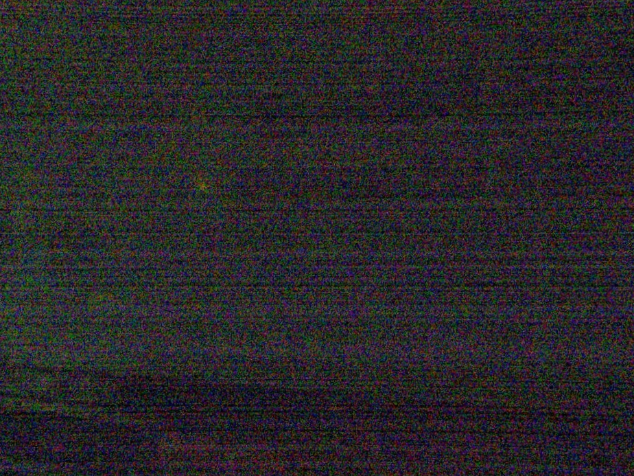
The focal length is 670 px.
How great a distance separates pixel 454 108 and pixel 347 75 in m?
0.28

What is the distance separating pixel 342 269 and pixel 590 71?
714mm

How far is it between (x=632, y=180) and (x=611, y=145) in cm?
13

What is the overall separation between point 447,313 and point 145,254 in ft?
3.41

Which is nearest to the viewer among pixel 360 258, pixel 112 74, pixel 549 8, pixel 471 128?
pixel 549 8

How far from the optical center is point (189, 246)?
2075 mm

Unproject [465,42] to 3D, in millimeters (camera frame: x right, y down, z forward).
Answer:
(341, -431, 1621)

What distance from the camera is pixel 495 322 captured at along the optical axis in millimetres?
1649

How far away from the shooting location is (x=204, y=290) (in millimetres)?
2036

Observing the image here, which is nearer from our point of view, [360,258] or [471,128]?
[471,128]

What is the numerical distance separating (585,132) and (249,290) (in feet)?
3.20

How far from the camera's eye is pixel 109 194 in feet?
7.39

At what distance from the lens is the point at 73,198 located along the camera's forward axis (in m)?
2.32

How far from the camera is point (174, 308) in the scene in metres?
2.08

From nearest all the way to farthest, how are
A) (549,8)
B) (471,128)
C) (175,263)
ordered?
(549,8) → (471,128) → (175,263)

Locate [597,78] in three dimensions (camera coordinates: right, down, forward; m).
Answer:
(0.60, -0.33, 1.52)

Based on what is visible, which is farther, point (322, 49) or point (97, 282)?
point (97, 282)

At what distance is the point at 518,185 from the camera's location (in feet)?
5.47

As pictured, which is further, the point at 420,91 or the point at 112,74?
the point at 112,74

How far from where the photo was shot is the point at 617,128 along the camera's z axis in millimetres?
1517

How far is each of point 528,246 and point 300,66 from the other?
75cm

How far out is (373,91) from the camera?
1.96 meters

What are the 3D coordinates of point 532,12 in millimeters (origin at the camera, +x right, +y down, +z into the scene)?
(457, -462, 1512)
